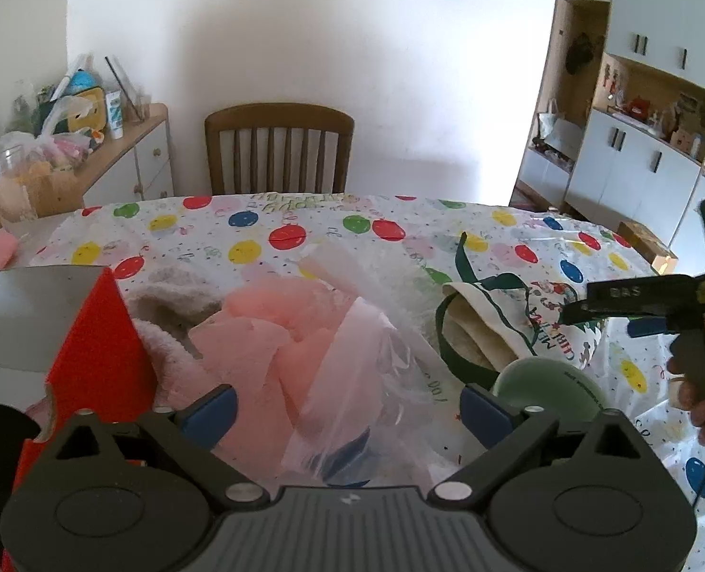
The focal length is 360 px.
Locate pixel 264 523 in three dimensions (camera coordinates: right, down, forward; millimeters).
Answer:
(-14, 38, 47)

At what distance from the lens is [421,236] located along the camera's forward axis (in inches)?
17.04

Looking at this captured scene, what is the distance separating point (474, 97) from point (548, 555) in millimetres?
1278

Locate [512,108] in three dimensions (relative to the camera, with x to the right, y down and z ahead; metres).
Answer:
(0.575, -0.646, 1.079)

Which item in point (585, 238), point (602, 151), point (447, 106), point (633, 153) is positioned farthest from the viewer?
point (602, 151)

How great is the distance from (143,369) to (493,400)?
21.2 centimetres

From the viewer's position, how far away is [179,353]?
20.2cm

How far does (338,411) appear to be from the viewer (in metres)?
0.140

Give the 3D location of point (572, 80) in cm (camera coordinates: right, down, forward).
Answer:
(176.3, -168.0, 211.4)

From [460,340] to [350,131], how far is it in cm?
82.2

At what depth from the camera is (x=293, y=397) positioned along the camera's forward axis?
15.0 cm

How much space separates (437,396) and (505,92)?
1.199 m

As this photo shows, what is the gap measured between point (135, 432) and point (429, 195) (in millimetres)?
1293

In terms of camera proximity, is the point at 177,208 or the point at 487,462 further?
the point at 177,208

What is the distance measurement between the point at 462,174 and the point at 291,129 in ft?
2.094

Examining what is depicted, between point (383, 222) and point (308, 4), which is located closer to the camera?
point (383, 222)

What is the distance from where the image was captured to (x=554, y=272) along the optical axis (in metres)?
0.407

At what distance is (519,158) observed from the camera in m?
1.218

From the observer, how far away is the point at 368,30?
861 millimetres

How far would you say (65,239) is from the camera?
362 mm

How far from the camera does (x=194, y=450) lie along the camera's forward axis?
6.7 centimetres

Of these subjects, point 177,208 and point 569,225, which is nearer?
point 177,208

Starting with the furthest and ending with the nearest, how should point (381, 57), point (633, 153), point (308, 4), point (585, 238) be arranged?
point (633, 153) > point (381, 57) > point (308, 4) > point (585, 238)
